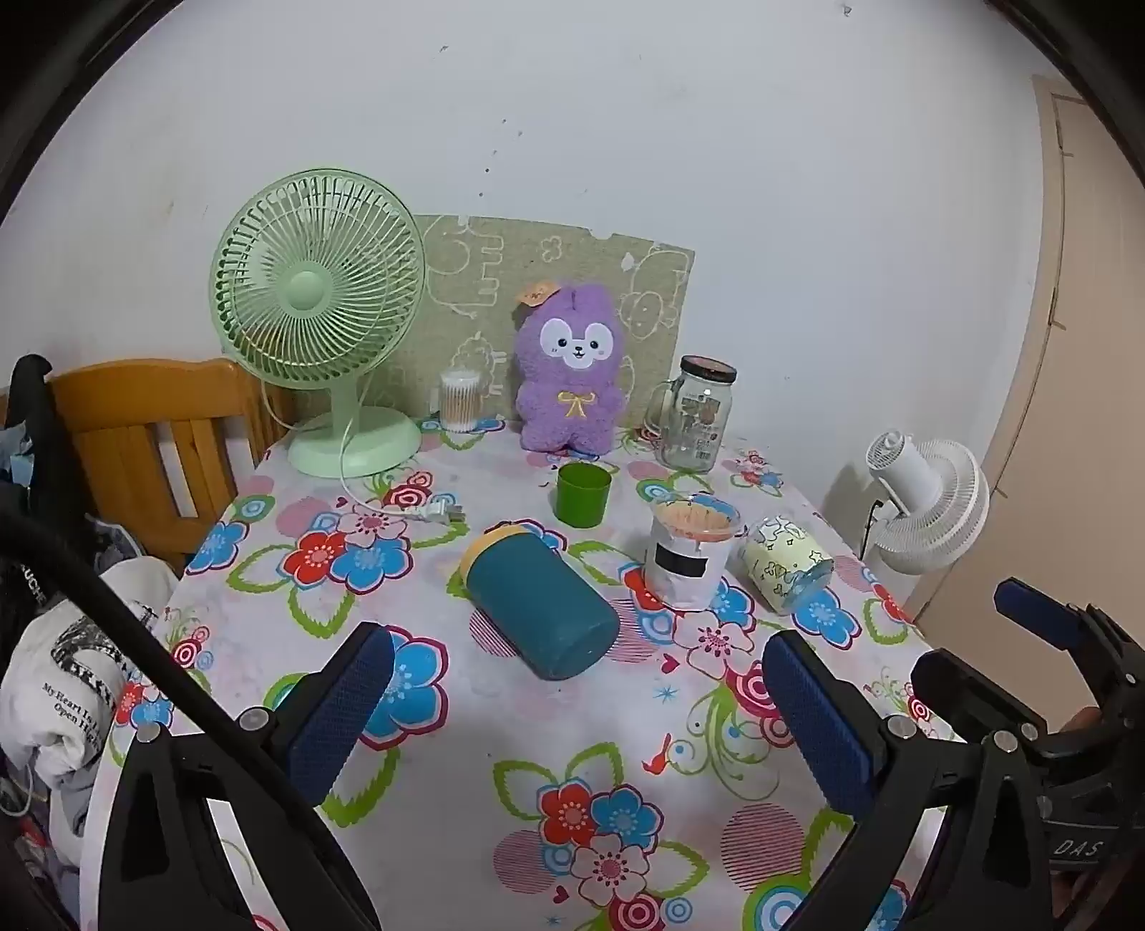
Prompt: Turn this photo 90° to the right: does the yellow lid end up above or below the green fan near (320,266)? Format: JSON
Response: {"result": "below"}

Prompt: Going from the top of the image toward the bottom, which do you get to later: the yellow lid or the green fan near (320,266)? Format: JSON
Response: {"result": "the yellow lid"}

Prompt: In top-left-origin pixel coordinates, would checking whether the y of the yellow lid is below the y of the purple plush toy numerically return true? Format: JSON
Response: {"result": "no"}

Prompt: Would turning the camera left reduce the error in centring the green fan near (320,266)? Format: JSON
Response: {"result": "yes"}

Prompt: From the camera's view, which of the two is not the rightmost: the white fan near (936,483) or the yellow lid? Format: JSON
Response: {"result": "the yellow lid"}

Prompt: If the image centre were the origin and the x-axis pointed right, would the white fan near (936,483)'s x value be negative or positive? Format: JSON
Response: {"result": "positive"}

